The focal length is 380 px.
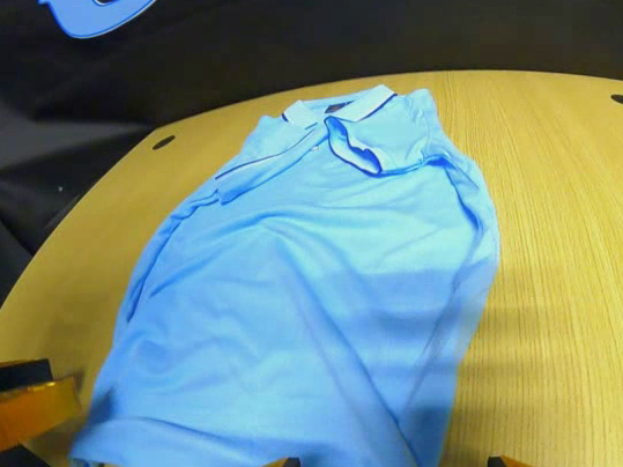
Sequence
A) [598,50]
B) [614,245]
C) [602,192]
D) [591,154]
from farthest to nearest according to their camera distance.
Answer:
1. [598,50]
2. [591,154]
3. [602,192]
4. [614,245]

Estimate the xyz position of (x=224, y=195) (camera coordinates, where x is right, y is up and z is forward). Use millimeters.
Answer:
(-95, 49, 399)

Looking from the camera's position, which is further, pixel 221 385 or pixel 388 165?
pixel 388 165

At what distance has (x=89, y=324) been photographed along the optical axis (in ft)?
1.11

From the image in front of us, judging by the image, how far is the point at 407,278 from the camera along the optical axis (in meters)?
0.24

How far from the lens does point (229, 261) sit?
1.006 feet

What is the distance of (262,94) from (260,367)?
2.245 feet

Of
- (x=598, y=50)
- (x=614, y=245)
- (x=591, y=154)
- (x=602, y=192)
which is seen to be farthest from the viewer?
(x=598, y=50)

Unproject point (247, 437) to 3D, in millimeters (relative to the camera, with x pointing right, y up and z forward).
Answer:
(-42, -128, 181)

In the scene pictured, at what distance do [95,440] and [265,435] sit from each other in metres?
0.15

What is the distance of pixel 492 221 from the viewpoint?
0.822 feet

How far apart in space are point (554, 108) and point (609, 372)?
1.466 ft

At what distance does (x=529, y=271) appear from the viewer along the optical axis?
0.717 ft

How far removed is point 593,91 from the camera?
449mm

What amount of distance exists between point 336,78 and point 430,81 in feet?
0.61

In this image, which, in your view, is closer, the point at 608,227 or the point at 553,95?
the point at 608,227

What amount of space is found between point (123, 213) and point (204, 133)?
0.25m

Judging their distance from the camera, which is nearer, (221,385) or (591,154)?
(221,385)

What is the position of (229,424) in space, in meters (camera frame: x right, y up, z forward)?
(-0.055, -0.125, 0.191)

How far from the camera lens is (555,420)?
0.14 meters

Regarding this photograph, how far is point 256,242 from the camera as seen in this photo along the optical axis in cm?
31.6

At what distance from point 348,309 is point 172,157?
53.2 centimetres

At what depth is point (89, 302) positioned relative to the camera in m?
0.37
